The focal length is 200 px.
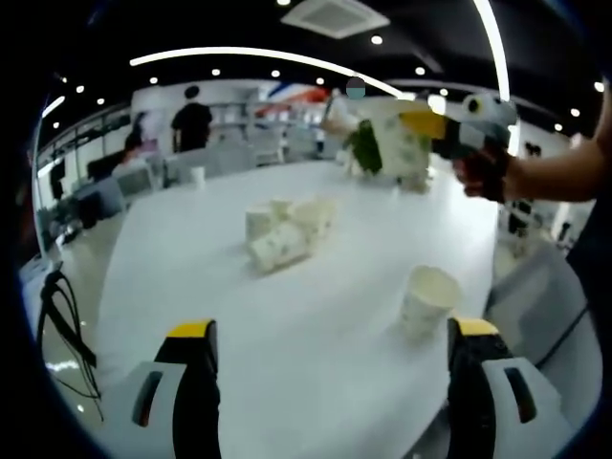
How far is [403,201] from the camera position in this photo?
724 mm

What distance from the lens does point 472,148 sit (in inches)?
6.61

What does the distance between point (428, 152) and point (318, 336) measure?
254 millimetres

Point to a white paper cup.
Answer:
[428,299]

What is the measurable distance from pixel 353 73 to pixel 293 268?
495.7cm

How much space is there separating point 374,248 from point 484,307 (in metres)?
0.263

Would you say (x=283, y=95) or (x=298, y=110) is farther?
(x=283, y=95)

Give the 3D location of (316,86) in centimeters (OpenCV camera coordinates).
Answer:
(-31.6, -433.4, 482.0)

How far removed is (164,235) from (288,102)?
218.57 inches

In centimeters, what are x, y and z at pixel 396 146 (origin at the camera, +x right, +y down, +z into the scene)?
(7.1, -9.0, 18.7)

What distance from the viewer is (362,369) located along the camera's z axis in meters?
0.196

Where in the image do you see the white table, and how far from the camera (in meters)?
(316, 335), 0.239 meters

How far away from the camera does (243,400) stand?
149 mm

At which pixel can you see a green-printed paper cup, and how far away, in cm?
(387, 143), 19.2 cm

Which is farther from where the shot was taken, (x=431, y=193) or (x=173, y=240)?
(x=431, y=193)

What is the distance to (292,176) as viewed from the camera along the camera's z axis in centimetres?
94.6

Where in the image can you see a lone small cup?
[197, 176]

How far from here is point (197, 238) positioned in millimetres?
414

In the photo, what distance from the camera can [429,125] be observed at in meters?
0.163

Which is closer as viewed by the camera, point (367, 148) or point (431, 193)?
point (367, 148)

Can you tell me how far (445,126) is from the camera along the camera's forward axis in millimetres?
161
